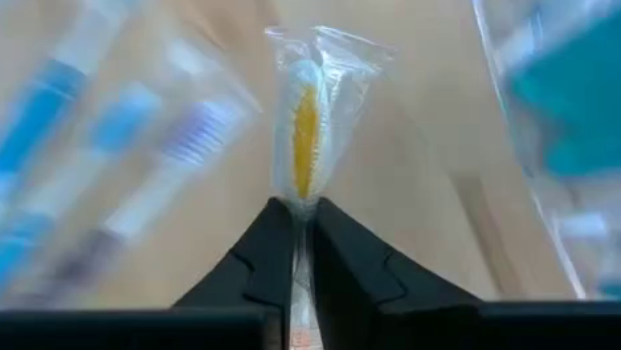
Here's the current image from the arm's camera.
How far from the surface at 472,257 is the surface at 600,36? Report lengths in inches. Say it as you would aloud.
Four inches

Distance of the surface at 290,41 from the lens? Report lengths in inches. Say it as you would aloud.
Seven inches

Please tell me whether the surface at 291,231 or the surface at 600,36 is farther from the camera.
The surface at 600,36

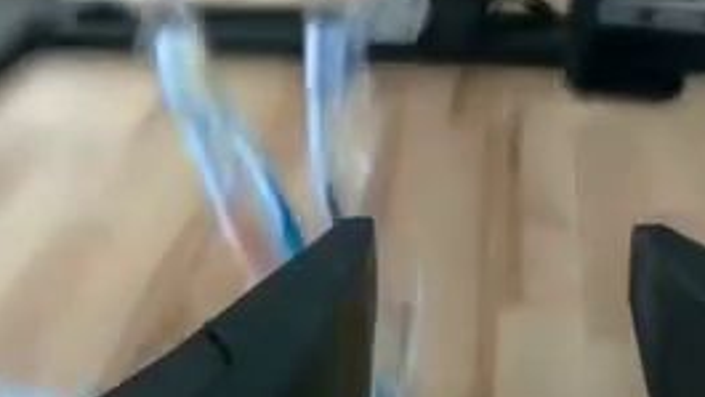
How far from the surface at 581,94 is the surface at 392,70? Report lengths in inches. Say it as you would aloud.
Seventeen inches

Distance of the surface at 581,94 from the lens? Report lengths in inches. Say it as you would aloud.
Eleven inches

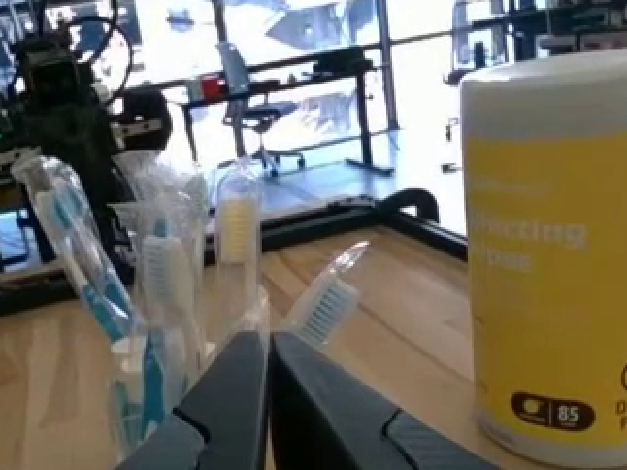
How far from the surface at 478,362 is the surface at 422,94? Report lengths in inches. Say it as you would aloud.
One hundred ninety-four inches

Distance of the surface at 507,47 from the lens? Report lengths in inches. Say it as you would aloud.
One hundred seventy-six inches

